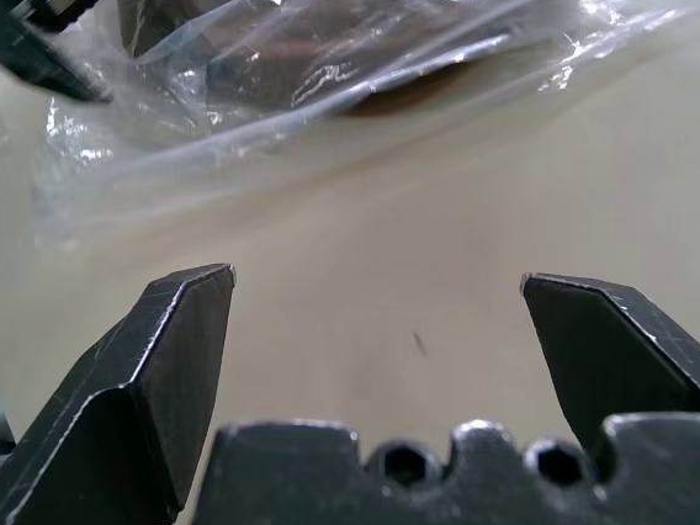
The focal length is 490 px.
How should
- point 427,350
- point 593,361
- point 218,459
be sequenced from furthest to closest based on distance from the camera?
point 427,350, point 593,361, point 218,459

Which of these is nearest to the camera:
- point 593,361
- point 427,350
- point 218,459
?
point 218,459

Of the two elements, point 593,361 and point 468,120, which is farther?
point 468,120

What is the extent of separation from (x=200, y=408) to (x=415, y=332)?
0.298 ft

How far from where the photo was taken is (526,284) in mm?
102

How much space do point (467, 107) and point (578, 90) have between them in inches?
1.81

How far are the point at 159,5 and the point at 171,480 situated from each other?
20.8 cm

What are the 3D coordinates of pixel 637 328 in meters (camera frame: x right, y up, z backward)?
(0.040, -0.009, -0.068)

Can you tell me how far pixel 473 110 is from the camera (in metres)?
0.20

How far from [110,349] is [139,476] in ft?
0.06

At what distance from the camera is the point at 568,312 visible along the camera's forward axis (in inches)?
3.36

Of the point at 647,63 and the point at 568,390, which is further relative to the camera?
the point at 647,63

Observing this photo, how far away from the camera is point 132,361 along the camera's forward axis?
60 millimetres

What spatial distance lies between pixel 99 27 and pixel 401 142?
0.15m

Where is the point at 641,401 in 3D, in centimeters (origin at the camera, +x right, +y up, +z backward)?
(4.0, -1.9, -6.7)

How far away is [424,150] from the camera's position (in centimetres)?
19.9

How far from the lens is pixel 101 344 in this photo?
6.4 cm

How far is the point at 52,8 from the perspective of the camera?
0.616 ft

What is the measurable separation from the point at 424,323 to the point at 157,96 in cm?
15.1

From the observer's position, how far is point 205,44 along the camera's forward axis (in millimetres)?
204

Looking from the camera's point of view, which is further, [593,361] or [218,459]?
[593,361]

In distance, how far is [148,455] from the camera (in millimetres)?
61

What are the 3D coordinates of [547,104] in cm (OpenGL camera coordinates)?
(8.2, 6.6, -20.1)
